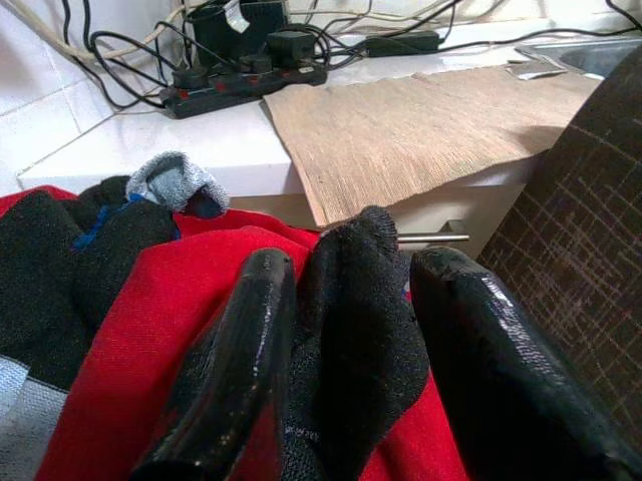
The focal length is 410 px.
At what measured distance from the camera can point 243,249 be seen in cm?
13.1

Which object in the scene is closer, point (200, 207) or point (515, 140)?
point (200, 207)

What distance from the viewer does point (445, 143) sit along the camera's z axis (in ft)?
1.335

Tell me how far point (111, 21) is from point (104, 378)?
21.71 inches

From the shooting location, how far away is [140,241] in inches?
5.39

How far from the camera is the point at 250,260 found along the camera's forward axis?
0.318 ft

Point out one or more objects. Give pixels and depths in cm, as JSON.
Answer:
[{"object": "black sock", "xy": [351, 341], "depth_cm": 10.3}]

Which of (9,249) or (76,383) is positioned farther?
(9,249)

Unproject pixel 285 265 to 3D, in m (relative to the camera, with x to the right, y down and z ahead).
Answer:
(-0.009, 0.007, 0.097)

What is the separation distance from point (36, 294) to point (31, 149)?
1.190 feet

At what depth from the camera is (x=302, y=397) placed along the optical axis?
0.101 m

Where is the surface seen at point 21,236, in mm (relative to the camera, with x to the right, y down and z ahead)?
(-93, 1, 125)

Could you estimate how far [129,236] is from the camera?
5.32 inches

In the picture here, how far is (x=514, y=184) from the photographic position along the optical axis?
1.204 ft

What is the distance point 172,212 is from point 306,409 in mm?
98

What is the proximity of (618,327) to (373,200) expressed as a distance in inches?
7.45

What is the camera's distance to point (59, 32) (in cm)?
43.1
